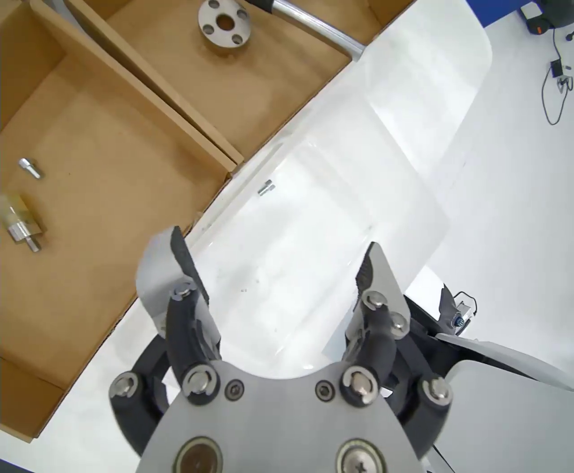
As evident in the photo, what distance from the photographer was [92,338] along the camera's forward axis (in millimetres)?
224

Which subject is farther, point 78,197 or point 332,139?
point 332,139

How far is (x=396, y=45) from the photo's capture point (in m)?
0.30

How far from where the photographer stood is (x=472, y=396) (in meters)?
0.28

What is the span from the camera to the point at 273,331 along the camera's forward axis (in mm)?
294

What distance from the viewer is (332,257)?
30.9 centimetres

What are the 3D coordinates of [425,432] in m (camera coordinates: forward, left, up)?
(0.057, -0.043, -0.056)

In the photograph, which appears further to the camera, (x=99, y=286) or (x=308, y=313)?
(x=308, y=313)

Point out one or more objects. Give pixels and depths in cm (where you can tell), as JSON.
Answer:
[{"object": "clear plastic tray", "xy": [315, 214]}, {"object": "short brass-and-steel cylinder", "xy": [19, 220]}, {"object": "small bolt", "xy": [266, 188], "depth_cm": 27.1}]

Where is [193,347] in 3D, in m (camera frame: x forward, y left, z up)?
(0.070, 0.029, -0.035)

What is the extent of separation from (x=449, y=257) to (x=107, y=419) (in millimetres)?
1620

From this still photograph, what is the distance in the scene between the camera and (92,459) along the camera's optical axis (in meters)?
0.24

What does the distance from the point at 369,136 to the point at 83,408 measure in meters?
0.52

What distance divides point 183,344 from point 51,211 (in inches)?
9.77

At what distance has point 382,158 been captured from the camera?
31.6cm

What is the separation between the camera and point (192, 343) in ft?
0.23

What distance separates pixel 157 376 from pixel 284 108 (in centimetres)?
28.8

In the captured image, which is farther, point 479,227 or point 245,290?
point 479,227
